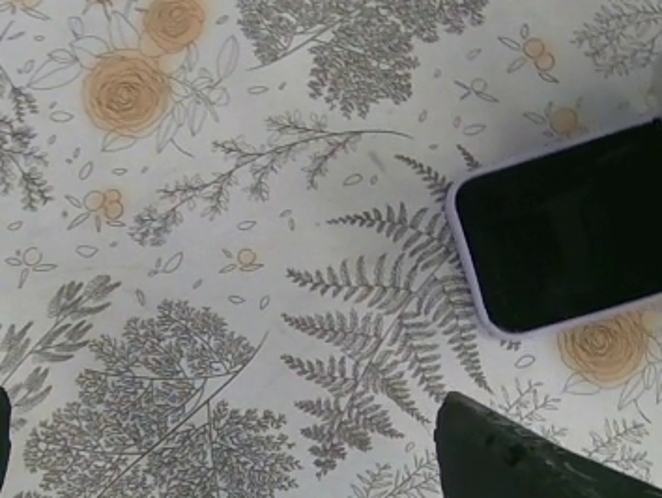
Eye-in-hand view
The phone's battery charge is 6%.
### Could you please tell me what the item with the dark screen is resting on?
A floral-patterned surface

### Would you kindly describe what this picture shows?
A phone in a pale lavender case lies on a white surface printed with grey ferns, leafy sprigs and orange flowers, with dark gripper parts at the edges.

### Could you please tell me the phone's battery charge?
6%

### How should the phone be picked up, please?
Grip it gently by the edges of its case and avoid pressing on the screen.

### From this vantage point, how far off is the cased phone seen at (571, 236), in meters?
About 0.328 metres from the camera.

